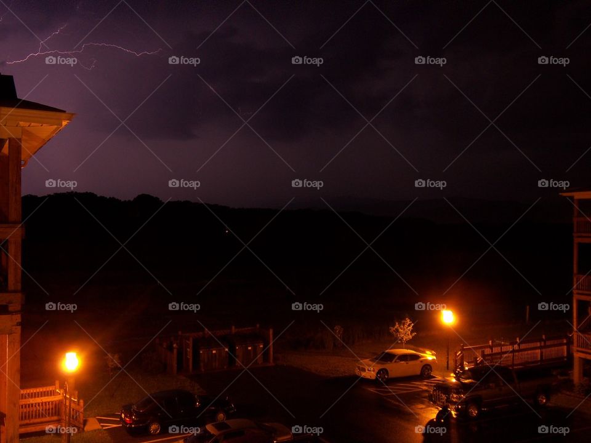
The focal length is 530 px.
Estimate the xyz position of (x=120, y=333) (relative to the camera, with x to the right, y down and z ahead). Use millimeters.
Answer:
(-9271, 5935, 28172)

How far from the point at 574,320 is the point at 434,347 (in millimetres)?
7145

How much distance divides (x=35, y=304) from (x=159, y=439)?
2549cm

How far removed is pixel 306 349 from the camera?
24.8 m

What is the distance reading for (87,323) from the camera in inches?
1204

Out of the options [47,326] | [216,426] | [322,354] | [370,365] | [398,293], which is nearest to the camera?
[216,426]

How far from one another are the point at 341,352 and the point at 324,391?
5.92 m

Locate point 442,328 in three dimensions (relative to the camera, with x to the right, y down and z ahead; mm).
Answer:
(8249, 6001, 29797)

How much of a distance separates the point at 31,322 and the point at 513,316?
29842 mm

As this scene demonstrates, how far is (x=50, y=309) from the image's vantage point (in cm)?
3409

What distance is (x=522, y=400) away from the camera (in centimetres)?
1631

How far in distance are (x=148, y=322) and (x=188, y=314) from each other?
12.9ft

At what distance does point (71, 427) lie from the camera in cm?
1431

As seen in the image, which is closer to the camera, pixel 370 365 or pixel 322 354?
pixel 370 365

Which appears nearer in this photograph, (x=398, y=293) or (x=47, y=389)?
(x=47, y=389)

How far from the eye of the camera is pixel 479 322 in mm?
31766

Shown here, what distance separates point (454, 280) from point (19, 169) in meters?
52.1

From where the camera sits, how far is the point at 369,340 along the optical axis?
86.7ft

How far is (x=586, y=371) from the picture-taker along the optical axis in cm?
1970

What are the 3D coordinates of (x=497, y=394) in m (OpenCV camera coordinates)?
(6.01, 5.13, 15.77)

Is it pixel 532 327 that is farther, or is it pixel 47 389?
pixel 532 327

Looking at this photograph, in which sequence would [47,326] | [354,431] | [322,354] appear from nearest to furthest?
[354,431]
[322,354]
[47,326]

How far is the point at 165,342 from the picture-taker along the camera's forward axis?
2084 cm
